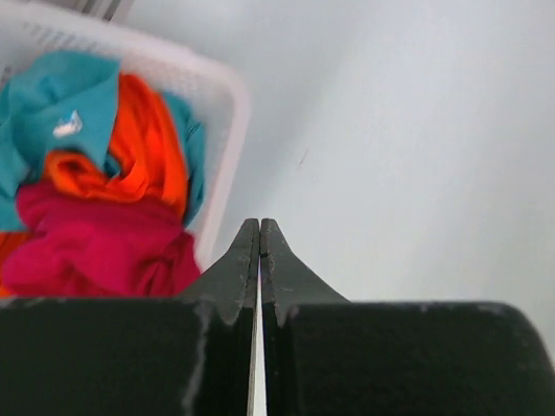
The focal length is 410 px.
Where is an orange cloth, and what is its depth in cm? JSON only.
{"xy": [146, 148], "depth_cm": 35.8}
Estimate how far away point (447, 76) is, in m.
0.452
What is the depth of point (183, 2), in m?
0.439
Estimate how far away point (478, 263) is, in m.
0.461
